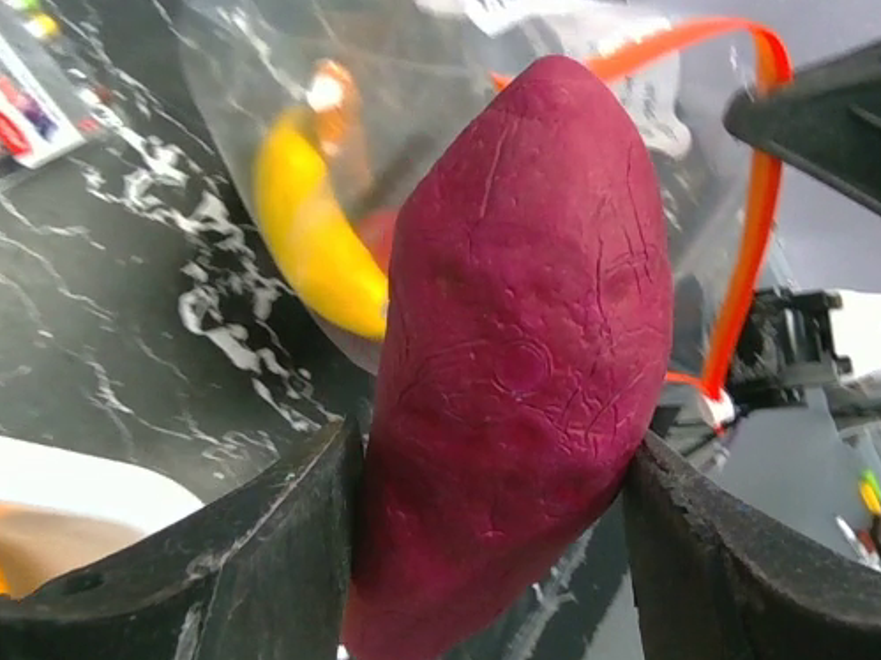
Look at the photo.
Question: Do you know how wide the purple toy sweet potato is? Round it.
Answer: 4 cm

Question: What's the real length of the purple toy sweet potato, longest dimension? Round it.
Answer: 10 cm

